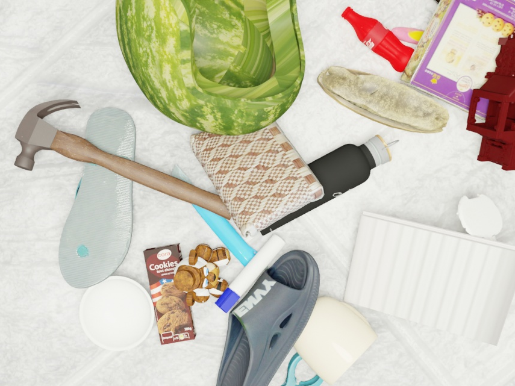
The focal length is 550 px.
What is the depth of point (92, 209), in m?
0.788
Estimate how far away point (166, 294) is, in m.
0.805
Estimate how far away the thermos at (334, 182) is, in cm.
78.5
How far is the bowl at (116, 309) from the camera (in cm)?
82.2
